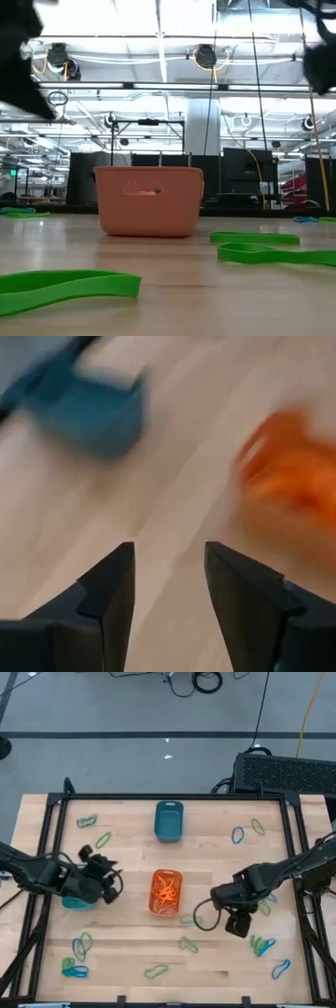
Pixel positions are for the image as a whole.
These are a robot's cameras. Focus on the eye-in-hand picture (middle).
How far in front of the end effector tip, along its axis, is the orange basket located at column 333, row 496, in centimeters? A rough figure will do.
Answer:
11
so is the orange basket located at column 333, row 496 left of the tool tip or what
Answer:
nope
